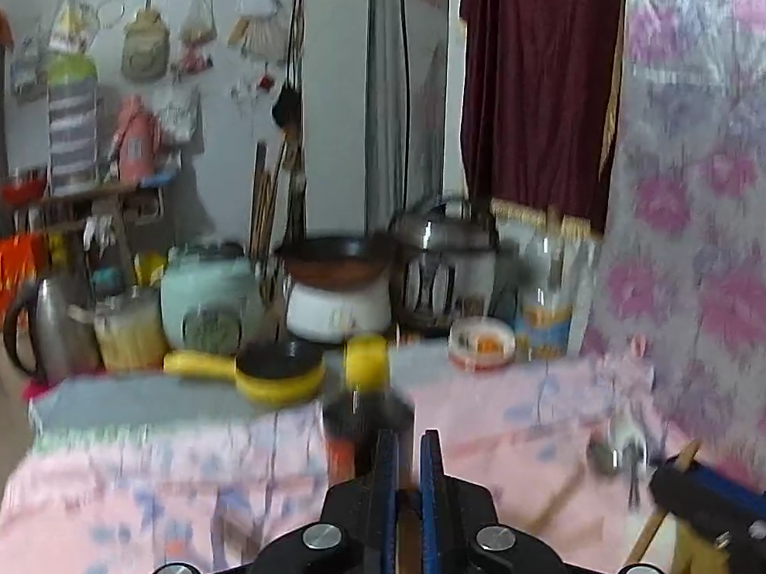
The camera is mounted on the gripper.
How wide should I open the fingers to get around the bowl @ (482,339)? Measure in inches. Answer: approximately 4.9 in
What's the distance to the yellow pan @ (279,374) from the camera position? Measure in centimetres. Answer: approximately 75.5 cm
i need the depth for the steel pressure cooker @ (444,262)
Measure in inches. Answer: approximately 38.2 in
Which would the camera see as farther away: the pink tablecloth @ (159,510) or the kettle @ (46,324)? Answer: the kettle
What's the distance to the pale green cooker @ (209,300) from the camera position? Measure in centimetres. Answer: approximately 84.1 cm
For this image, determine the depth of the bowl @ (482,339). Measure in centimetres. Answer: approximately 86.2 cm
